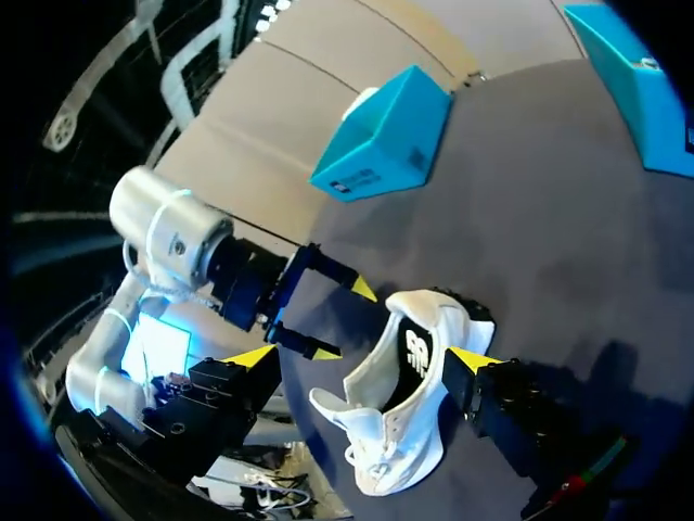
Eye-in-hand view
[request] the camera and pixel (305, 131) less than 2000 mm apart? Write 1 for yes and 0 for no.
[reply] 1
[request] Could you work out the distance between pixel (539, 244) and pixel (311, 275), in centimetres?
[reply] It's about 65 cm.
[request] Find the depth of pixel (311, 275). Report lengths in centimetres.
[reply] The camera is 73 cm from pixel (311, 275).
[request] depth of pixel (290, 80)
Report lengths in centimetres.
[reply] Its depth is about 133 cm.
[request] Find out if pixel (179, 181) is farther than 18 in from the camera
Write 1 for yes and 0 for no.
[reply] 1
